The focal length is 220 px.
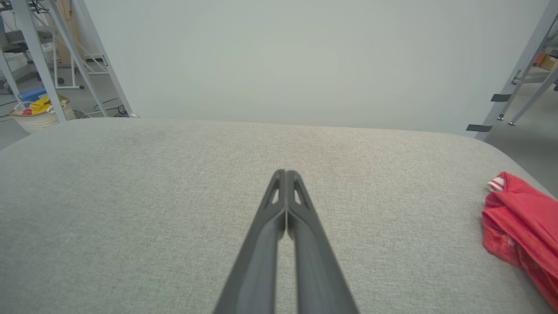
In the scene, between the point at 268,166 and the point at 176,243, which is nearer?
the point at 176,243

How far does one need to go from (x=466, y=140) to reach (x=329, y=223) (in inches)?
15.09

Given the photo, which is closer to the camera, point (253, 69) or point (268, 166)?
point (268, 166)

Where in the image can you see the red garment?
(523,218)

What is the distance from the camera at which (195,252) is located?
0.763 feet

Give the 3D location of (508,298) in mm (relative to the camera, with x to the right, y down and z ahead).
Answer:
(220, 135, 188)

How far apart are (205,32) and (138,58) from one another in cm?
26.8

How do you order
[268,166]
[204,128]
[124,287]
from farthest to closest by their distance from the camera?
1. [204,128]
2. [268,166]
3. [124,287]

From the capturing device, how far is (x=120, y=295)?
0.663 ft

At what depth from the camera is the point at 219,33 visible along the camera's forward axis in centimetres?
58.7

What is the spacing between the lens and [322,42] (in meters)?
0.551

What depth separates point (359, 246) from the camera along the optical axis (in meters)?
0.233

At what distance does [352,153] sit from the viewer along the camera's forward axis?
0.370 m

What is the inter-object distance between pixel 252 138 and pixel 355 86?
36.6 centimetres

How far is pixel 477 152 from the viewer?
1.266 feet

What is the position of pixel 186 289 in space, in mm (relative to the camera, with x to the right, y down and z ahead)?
(-89, 130, 205)

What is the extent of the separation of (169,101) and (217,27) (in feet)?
1.082

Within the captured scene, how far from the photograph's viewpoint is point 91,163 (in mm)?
364
